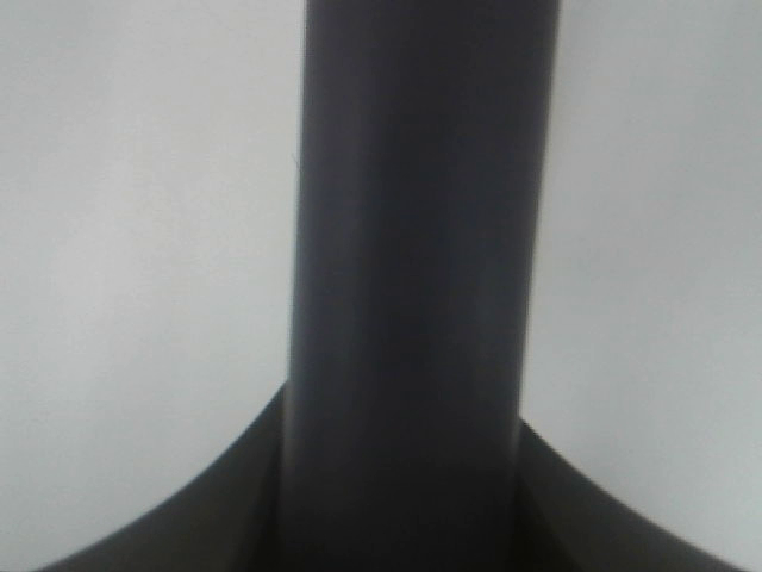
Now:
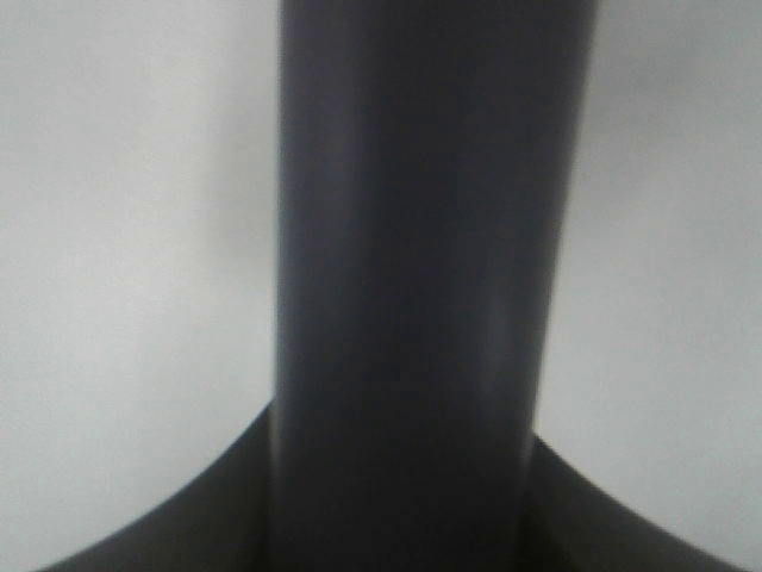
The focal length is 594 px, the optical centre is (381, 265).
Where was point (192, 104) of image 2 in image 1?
[31, 140]
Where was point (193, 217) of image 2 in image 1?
[30, 217]
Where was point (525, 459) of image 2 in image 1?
on the gripper
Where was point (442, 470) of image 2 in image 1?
moved
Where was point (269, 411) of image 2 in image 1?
on the gripper
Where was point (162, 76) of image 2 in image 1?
[12, 123]
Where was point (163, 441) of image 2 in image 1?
[3, 400]
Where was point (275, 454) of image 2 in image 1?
on the gripper
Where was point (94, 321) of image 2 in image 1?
out of view
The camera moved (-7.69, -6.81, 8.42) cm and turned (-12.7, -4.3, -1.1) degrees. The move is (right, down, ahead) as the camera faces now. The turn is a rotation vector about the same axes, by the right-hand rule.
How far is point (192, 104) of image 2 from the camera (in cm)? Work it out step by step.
Match in image 1: (31, 140)
Lens distortion: small
Corrected for the turn = (31, 140) rotated by (12.7, 4.3, 1.1) degrees = (69, -5)
Shift in x = 69 - 192 = -123 px
Pixels from centre = 69 - 381 = -312 px
Depth = (focal length * move right - pixels from centre * move ahead) / shift = (594 * (-7.69) - (-312) * 8.42) / (-123) = (-4567.86 - (-2627.04)) / (-123) = -1940.82 / (-123) = 15.8 cm
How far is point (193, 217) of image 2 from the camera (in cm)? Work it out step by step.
Match in image 1: (30, 217)
Lens distortion: small
Corrected for the turn = (30, 217) rotated by (12.7, 4.3, 1.1) degrees = (76, 78)
Shift in y = 78 - 217 = -139 px
Pixels from centre = 78 - 265 = -187 px
Depth = (focal length * move down - pixels from centre * move ahead) / shift = (594 * (-6.81) - (-187) * 8.42) / (-139) = (-4045.14 - (-1574.54)) / (-139) = -2470.6 / (-139) = 17.8 cm
